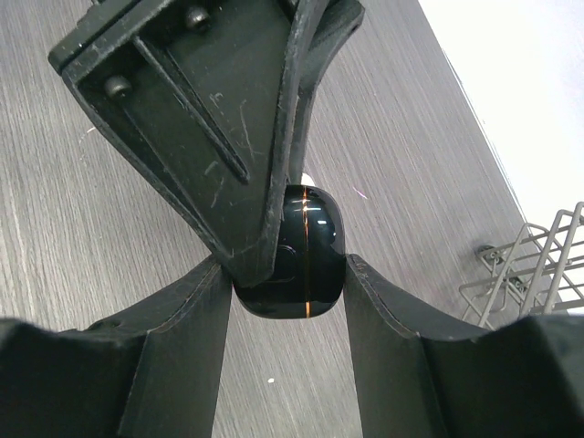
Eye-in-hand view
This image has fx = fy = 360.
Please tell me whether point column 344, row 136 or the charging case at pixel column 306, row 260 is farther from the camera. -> point column 344, row 136
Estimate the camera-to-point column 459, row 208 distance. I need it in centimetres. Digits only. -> 52.4
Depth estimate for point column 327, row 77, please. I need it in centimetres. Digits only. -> 48.7
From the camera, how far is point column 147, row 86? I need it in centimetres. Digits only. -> 10.4
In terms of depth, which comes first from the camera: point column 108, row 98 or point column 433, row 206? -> point column 108, row 98
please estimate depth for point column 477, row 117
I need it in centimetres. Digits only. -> 63.8
